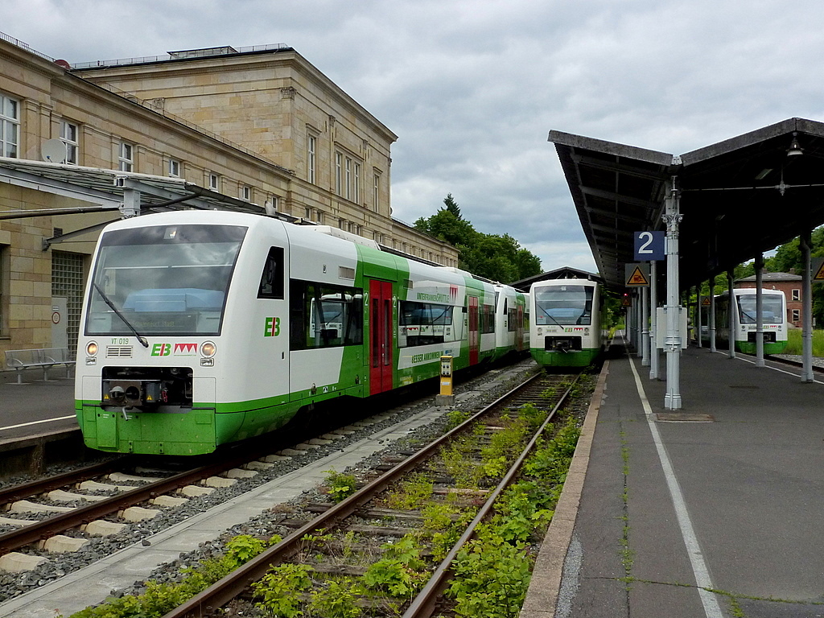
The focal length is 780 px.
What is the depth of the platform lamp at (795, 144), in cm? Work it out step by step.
Edge pixels: (796, 134), (788, 157)
Physical span ~ 37.5 cm
Span in pixels = sqrt((796 - 788)**2 + (157 - 134)**2) = 24 px
Depth = focal length * physical span / span in pixels = 780 * 37.5 / 24 = 1218.8 cm
